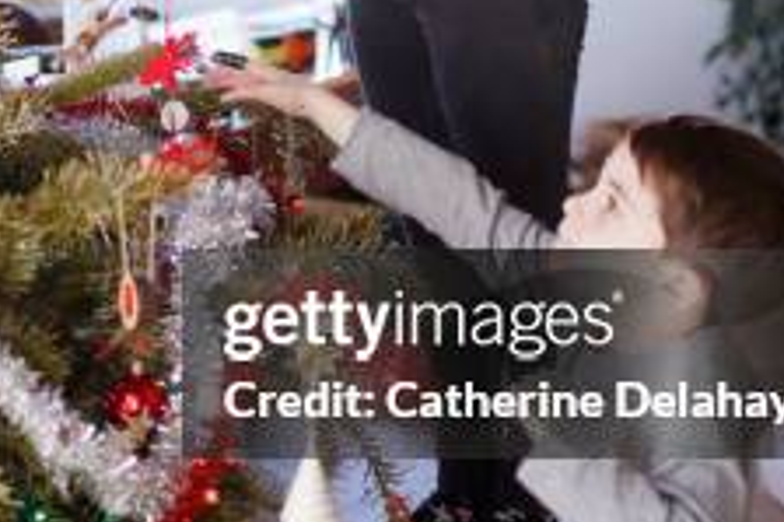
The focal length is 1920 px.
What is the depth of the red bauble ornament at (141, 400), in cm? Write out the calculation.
Endpoints: (106, 402), (168, 402)
Actual size: about 3.8 cm
Size in the image = 168 - 106 = 62 px
Depth = focal length * actual size / size in the image = 1920 * 3.8 / 62 = 117.7 cm
